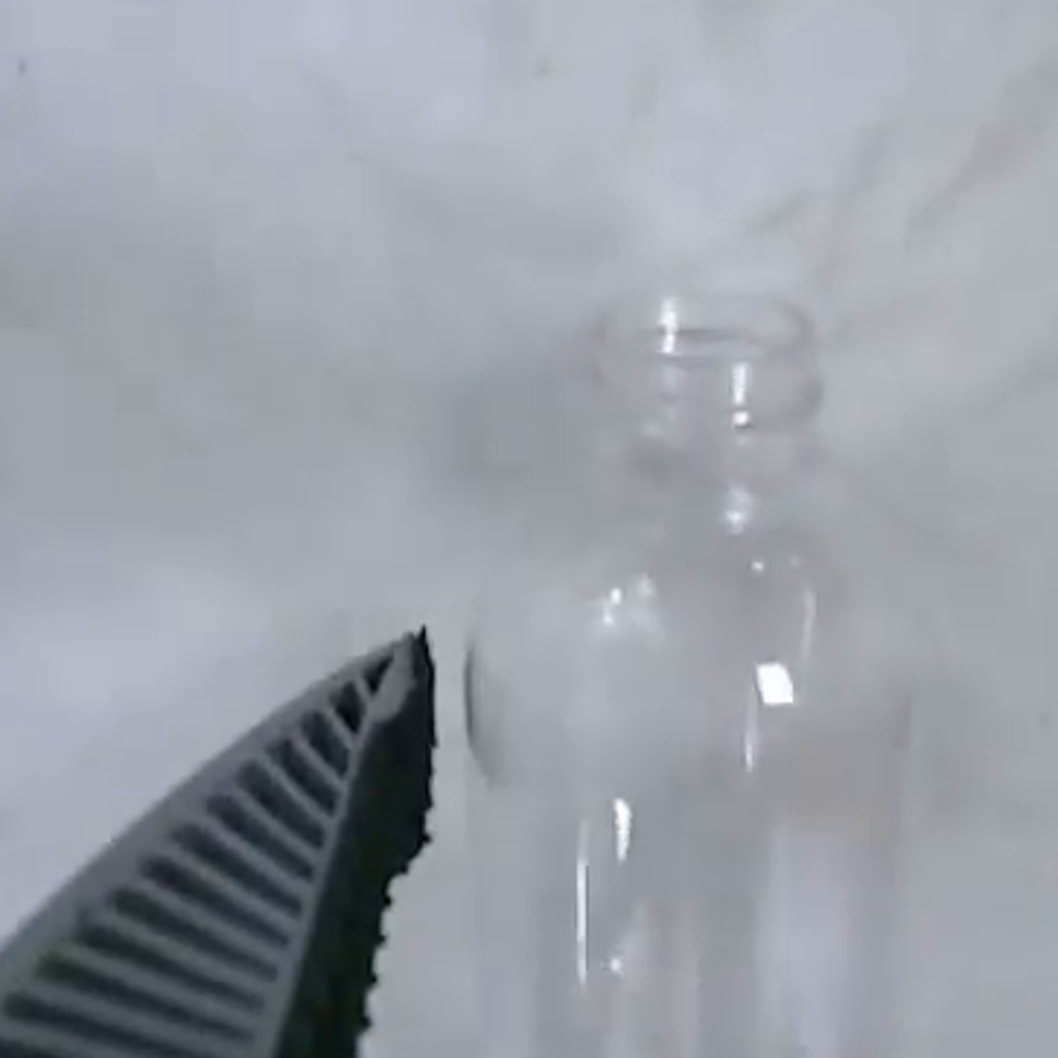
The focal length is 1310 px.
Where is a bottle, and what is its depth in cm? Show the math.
Location: (689, 703)
Endpoints: (467, 733), (907, 733)
Span in the image = 907 - 467 = 440 px
Physical span ≈ 4.9 cm
Distance = focal length * physical span / span in the image = 1310 * 4.9 / 440 = 14.6 cm
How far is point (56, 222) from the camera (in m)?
0.127
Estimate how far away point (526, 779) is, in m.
0.144
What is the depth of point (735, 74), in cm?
12.4
